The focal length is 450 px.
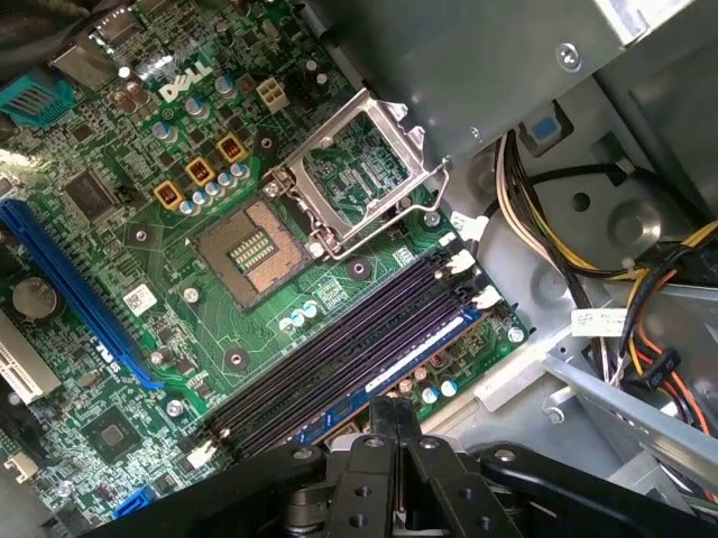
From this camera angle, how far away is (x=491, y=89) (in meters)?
0.124

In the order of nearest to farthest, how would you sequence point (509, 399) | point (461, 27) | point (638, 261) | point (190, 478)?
point (461, 27) → point (638, 261) → point (190, 478) → point (509, 399)

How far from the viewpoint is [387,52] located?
0.565ft

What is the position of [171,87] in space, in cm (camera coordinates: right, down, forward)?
(-9.0, -8.9, 21.0)

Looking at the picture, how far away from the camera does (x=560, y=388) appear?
0.793 ft

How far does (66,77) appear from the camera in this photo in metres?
0.201

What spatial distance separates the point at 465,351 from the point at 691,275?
0.100m

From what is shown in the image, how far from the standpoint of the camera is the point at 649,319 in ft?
0.680

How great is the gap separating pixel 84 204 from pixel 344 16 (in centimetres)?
14.8

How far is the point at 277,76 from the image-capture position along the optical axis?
0.210 meters

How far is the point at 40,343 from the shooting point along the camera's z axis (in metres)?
0.214

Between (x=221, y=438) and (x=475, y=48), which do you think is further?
(x=221, y=438)

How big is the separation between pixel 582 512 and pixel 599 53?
0.090 meters

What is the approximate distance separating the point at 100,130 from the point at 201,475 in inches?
6.85

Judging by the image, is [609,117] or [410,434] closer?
[410,434]

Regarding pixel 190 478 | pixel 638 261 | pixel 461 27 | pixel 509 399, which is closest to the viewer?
pixel 461 27

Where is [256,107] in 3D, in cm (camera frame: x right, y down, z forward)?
(-4.9, -8.0, 21.2)

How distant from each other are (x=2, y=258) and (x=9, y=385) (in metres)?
0.060

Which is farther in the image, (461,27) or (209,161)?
(209,161)

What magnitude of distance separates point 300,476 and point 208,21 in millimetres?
206

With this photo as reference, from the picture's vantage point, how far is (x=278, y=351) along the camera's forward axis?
0.718ft

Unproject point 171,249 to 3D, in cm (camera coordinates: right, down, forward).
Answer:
(-9.1, -1.2, 21.4)

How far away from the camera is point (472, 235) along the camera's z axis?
21.8 centimetres
